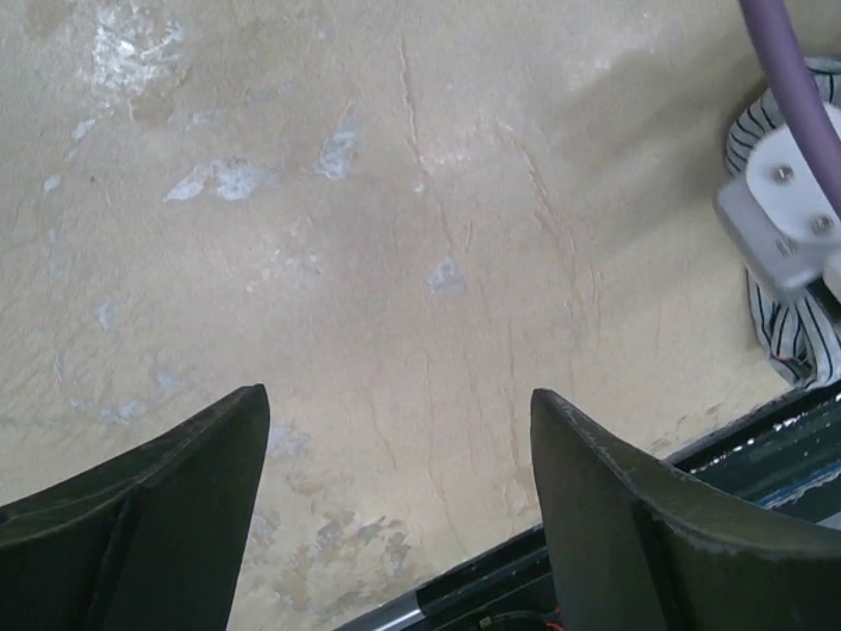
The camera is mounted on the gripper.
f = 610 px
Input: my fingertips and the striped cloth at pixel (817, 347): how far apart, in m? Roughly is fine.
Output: about 0.23 m
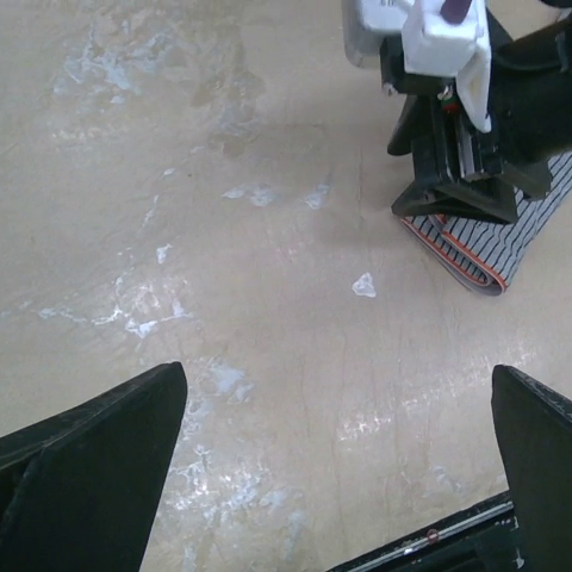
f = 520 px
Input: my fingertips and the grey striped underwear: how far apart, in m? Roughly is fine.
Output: about 0.22 m
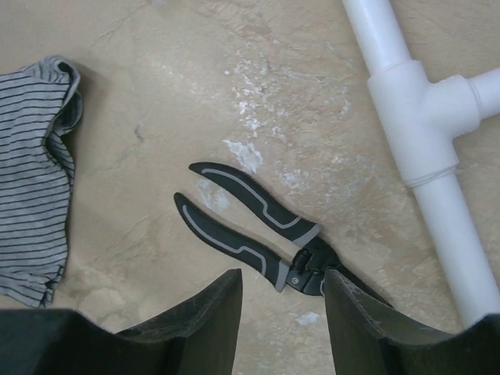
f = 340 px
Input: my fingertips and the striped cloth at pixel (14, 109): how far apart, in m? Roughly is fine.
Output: about 0.28 m
